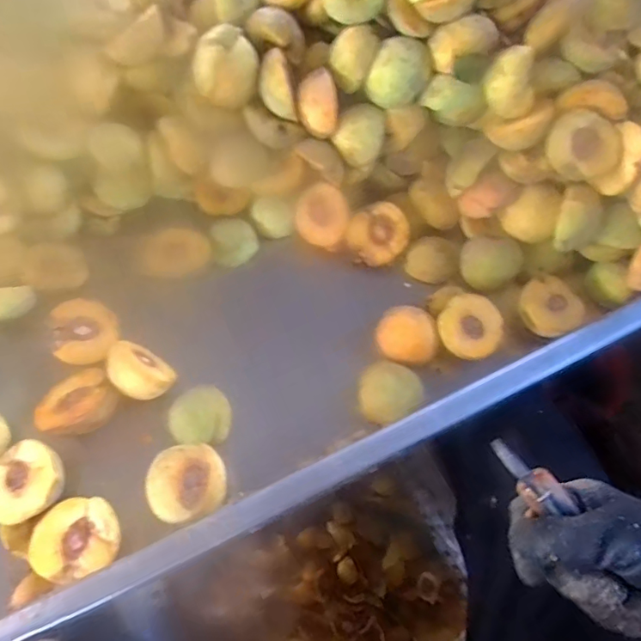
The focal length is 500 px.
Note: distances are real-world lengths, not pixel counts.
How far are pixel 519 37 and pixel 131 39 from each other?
36.4 cm

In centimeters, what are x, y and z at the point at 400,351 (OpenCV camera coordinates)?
(7.5, 2.9, 46.3)

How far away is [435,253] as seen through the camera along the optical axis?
1.699 feet

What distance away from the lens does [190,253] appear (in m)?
0.508

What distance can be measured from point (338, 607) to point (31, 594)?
348 mm

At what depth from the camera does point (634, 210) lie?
1.481ft

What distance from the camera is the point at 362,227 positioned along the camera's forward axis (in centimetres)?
51.1

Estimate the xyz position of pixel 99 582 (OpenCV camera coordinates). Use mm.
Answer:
(-159, 188, 356)

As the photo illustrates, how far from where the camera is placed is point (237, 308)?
0.514 m

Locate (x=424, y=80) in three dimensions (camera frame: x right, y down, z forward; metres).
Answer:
(0.097, -0.224, 0.463)

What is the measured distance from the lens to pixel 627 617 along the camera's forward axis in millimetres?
285

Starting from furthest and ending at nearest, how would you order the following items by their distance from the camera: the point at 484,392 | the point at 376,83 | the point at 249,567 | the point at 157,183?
the point at 249,567, the point at 157,183, the point at 376,83, the point at 484,392

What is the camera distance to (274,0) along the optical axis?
475 millimetres

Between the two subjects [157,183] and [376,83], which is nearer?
[376,83]

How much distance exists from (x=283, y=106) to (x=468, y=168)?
187mm

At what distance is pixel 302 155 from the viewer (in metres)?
0.507

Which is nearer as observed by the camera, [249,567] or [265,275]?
[265,275]

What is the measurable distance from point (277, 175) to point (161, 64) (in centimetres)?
15.4

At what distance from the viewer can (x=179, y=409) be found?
0.432 metres

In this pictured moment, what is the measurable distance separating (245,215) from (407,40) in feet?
0.754

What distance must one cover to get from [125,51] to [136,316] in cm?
25.3

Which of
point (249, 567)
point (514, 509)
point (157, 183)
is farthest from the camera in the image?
point (249, 567)
